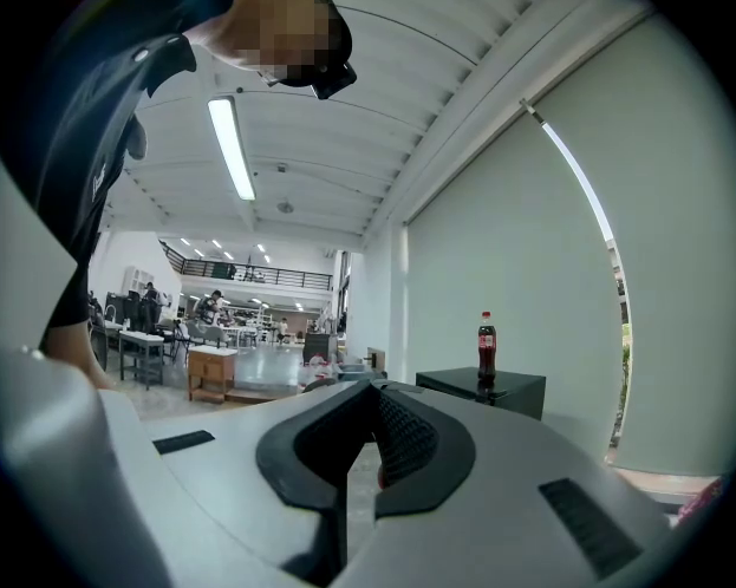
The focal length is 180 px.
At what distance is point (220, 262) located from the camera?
3.858 meters

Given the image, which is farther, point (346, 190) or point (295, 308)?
point (295, 308)

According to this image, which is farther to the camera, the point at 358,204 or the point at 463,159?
the point at 358,204

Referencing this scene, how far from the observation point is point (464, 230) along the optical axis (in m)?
1.195

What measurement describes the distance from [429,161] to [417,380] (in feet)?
5.590

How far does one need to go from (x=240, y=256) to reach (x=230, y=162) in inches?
137.30

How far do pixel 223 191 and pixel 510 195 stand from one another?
3187 mm

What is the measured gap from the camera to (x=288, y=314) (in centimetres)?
452.2

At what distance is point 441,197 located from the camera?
148.1cm

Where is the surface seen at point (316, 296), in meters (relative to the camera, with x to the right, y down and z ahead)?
(-1.270, 0.073, 4.279)

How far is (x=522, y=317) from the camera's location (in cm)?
74.5

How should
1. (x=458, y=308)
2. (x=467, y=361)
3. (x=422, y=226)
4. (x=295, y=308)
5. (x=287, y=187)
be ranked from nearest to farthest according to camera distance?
1. (x=467, y=361)
2. (x=458, y=308)
3. (x=422, y=226)
4. (x=287, y=187)
5. (x=295, y=308)

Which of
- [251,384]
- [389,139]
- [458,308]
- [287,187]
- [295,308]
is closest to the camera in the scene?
[458,308]

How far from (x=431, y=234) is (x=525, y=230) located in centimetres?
92.4

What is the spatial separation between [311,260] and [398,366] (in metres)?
3.565

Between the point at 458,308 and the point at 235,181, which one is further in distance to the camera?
the point at 235,181

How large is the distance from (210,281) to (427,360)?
4.985m

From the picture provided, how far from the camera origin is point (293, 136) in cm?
128.3

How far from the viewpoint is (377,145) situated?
1.406 m

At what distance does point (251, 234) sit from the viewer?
8.440 feet

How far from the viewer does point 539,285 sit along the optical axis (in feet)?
2.201

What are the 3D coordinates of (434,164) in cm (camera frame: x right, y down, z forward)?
(57.4, -113.8, 130.7)

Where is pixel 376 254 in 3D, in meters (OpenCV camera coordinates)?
(0.117, -0.565, 2.508)
